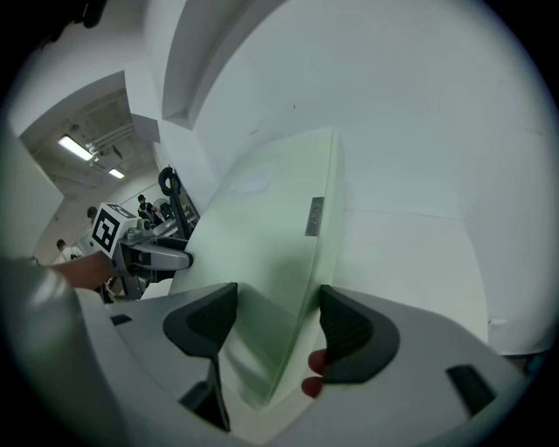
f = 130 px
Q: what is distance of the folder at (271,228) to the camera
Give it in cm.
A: 11.0 cm.
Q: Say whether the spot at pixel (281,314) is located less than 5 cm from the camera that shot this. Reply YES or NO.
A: NO.
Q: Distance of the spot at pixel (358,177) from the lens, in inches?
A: 10.6 in.
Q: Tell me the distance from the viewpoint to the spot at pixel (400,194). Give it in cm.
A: 22.0 cm.
